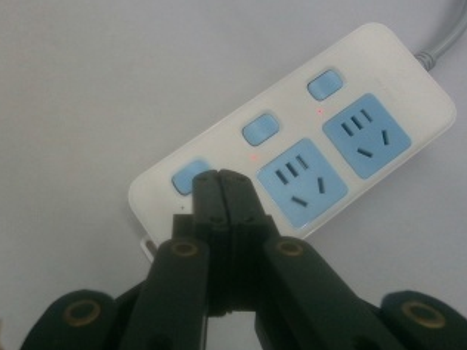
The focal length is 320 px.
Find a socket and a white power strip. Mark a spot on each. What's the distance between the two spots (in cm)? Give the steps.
Socket: pixel (364, 132), depth ≈ 16.0 cm
White power strip: pixel (328, 130), depth ≈ 16.0 cm
Gap across the image ≈ 1.8 cm
Depth gap = 16.0 − 16.0 = 0.0 cm
Distance = √(gap across the image² + depth gap²) = √(1.8² + 0.0²) = 1.8 cm
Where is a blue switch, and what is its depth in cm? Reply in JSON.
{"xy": [327, 83], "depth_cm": 16.5}
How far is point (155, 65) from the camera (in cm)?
19.6
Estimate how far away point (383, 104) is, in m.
0.16
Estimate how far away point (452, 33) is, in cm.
18.5
